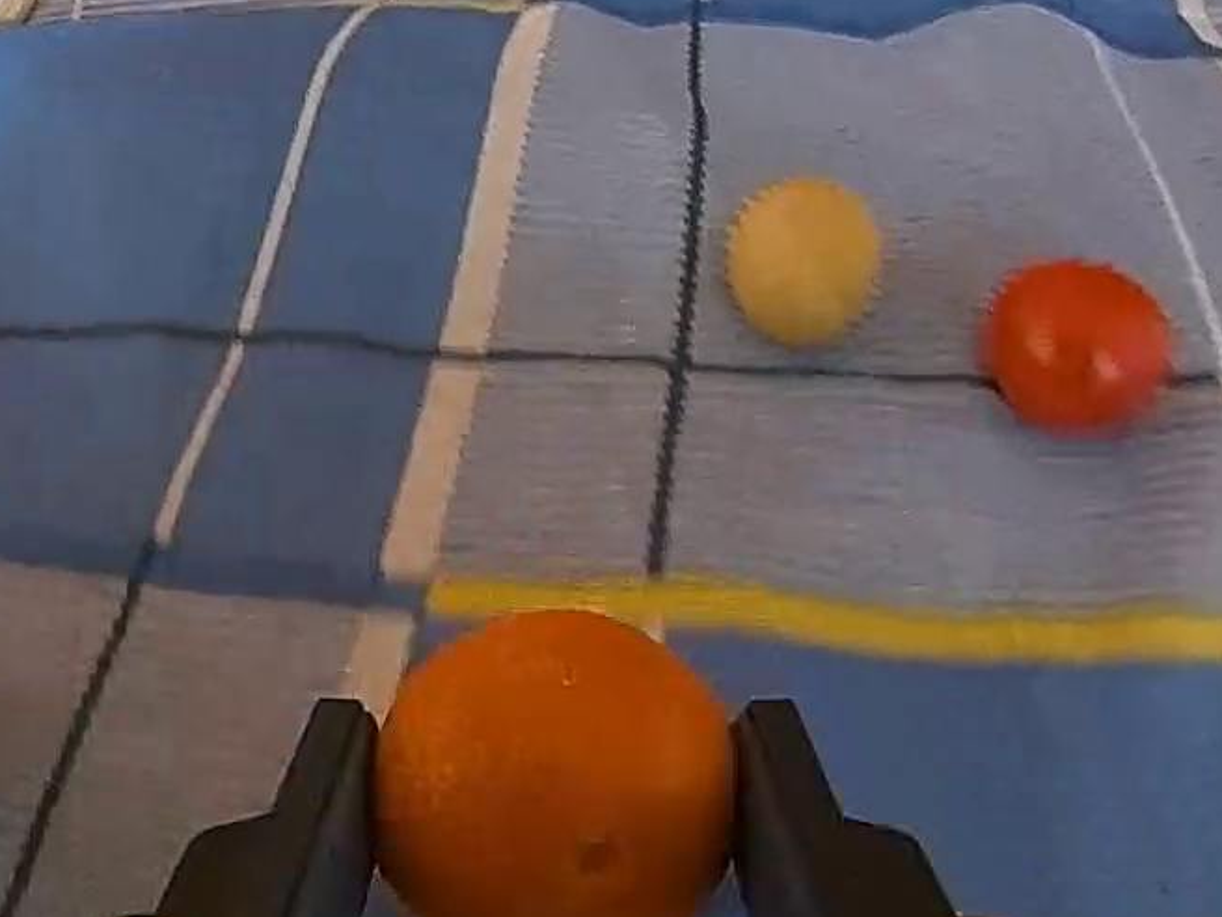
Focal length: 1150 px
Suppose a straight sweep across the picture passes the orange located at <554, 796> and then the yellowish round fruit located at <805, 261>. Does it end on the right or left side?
right

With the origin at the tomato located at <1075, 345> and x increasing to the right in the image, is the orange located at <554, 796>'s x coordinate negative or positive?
negative

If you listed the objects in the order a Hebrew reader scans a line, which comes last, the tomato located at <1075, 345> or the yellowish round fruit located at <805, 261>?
the yellowish round fruit

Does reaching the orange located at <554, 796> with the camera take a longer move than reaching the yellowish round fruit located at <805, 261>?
no

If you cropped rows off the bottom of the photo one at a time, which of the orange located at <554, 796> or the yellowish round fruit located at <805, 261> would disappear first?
the orange

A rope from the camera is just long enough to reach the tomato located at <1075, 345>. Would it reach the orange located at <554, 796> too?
yes

